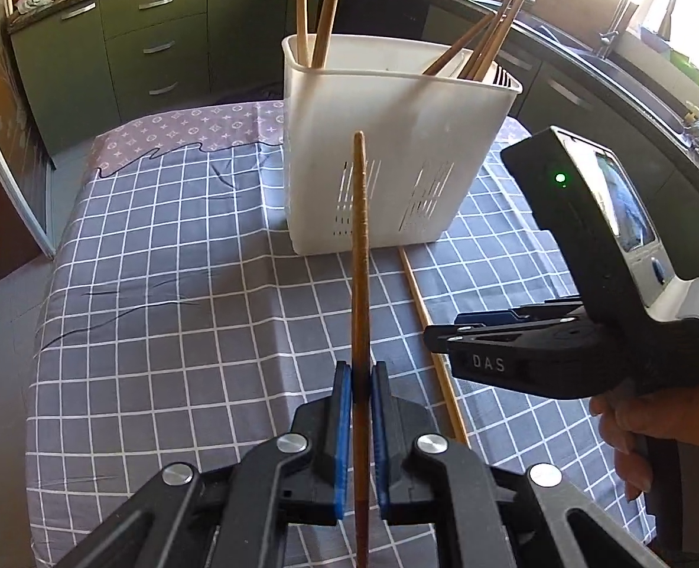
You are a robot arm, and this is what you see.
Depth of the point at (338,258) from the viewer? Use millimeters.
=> 291 millimeters from the camera.
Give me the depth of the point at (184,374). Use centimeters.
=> Maybe 22.1 centimeters.
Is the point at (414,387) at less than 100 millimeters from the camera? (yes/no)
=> No.
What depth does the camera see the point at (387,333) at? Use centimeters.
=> Its depth is about 26.0 centimeters.
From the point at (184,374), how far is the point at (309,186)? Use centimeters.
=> 14.9 centimeters
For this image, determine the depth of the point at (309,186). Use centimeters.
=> 22.3 centimeters from the camera.
